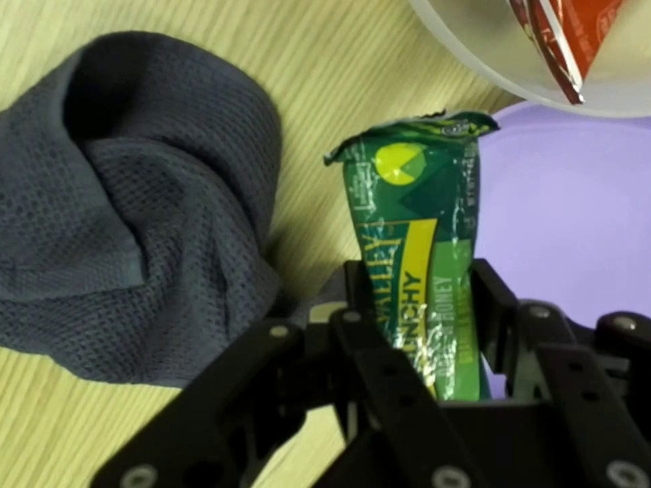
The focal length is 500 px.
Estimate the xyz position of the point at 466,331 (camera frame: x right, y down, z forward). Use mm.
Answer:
(44, 27, 156)

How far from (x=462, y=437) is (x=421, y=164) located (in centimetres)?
8.2

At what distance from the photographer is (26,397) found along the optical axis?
1.025 feet

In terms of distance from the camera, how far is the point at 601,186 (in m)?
0.292

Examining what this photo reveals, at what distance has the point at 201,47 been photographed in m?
0.258

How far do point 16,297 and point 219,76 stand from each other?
6.03 inches

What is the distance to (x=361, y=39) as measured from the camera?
0.262m

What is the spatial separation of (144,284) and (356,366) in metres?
0.195

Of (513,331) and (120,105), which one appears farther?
(120,105)

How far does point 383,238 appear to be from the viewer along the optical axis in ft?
0.498

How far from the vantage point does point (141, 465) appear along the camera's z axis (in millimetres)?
82

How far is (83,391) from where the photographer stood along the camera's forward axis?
31.4 cm

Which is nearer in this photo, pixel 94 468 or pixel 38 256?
pixel 38 256

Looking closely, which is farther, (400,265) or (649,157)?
(649,157)

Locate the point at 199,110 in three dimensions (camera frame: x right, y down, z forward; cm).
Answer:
(-6.3, -6.7, 24.9)

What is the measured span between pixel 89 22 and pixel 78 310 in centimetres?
14.8

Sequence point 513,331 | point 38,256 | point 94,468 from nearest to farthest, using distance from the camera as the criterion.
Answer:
1. point 513,331
2. point 38,256
3. point 94,468

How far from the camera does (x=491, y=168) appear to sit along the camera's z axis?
28.4 cm

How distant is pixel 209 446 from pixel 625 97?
0.791 ft

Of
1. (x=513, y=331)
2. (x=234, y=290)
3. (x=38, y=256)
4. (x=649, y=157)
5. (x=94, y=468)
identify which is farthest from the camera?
(x=94, y=468)

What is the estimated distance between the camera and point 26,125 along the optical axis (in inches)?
8.95

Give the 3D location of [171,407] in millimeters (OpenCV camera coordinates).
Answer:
(-30, 31, 95)

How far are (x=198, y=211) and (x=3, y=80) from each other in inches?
5.01
